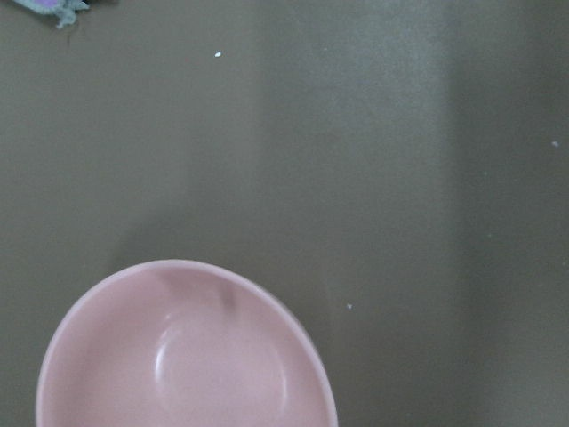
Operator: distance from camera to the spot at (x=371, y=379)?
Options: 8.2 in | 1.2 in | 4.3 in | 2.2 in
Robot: 8.2 in
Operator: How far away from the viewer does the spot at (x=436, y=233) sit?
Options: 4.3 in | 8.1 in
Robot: 8.1 in
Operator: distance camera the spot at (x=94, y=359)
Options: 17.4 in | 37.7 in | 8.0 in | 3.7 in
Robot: 8.0 in
